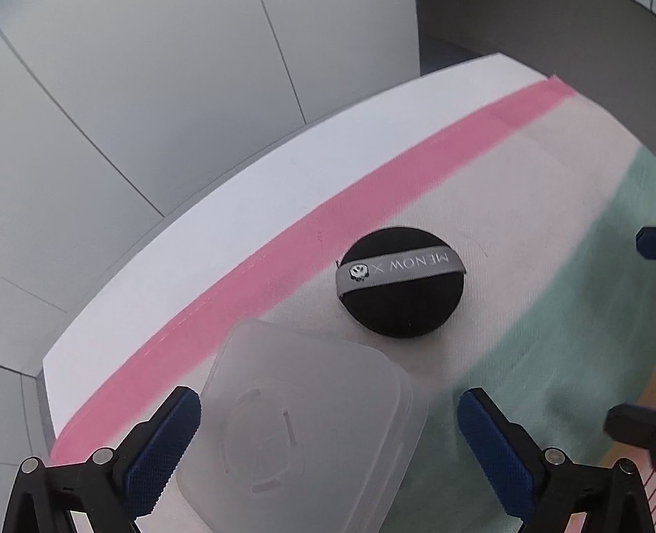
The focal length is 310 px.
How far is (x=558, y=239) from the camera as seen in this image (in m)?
0.133

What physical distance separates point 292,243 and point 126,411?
0.455ft

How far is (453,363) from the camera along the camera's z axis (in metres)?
0.118

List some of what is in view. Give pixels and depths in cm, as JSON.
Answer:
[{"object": "black round powder puff", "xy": [401, 285], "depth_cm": 12.4}, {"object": "frosted square plastic case", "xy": [301, 465], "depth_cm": 10.8}]

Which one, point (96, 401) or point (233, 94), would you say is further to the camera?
point (233, 94)

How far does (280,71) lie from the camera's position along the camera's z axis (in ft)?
2.120

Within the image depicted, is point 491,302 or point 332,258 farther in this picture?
point 332,258

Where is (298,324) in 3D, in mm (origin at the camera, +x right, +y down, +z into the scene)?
(-14, 27, 140)

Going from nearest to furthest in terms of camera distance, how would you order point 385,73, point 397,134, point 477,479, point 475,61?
point 477,479
point 397,134
point 475,61
point 385,73

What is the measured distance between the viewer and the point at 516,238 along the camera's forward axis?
0.454ft

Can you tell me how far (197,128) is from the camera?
642 millimetres

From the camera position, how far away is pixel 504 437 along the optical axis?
0.070 m

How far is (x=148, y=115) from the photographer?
541 mm

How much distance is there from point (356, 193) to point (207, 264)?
9.5cm

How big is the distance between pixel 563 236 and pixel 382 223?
104 mm

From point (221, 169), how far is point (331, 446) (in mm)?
796

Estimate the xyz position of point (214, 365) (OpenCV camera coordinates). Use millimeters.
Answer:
(-56, 48, 138)

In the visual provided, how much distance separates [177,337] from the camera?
0.494ft
